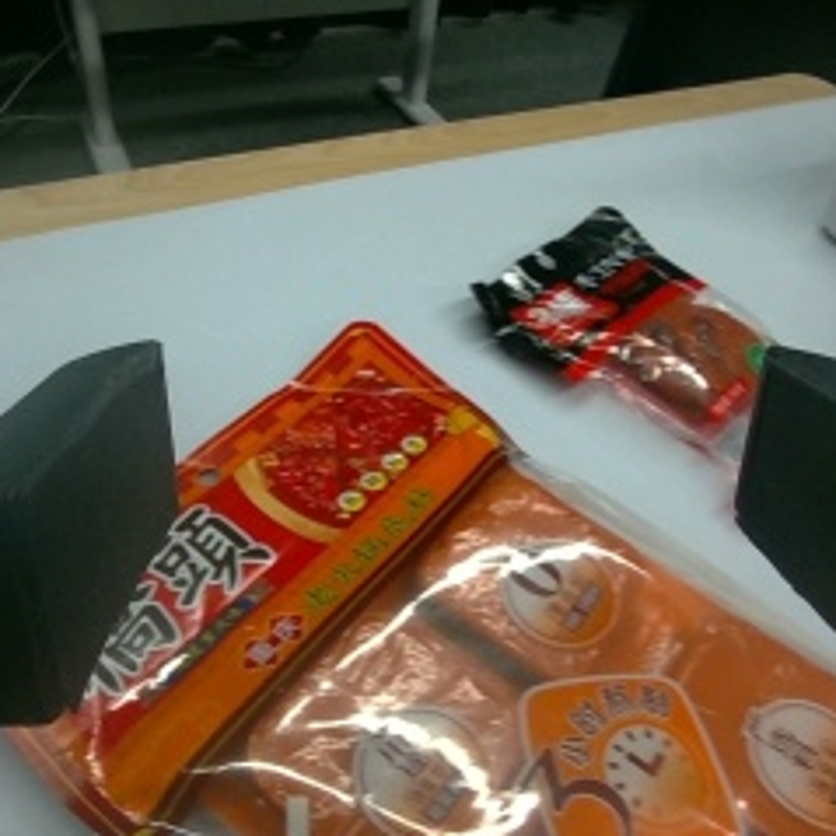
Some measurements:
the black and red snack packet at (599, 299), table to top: 2.1 cm.
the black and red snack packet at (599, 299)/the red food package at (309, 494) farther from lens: The black and red snack packet.
